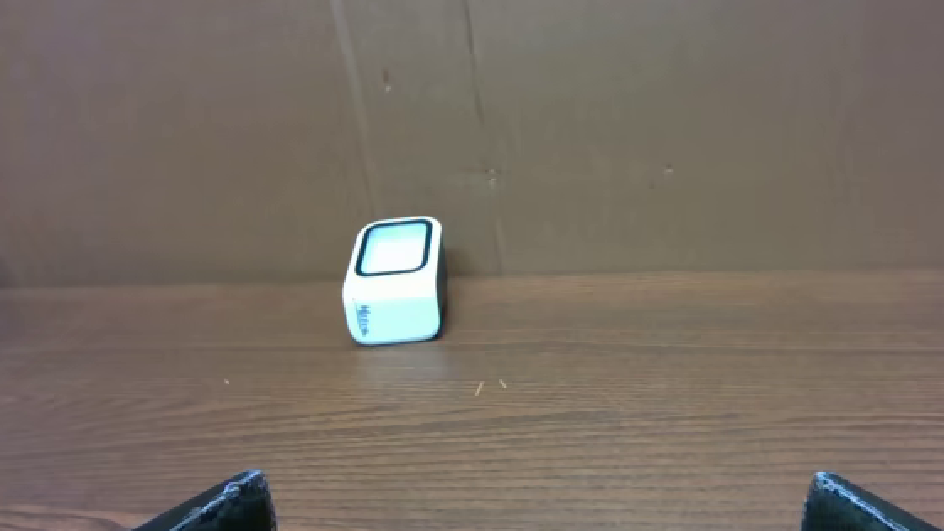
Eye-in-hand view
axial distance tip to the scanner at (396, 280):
15.9 in
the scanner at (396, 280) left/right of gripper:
left
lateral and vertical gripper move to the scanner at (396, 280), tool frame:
left: 5.2 in, then down: 4.9 in
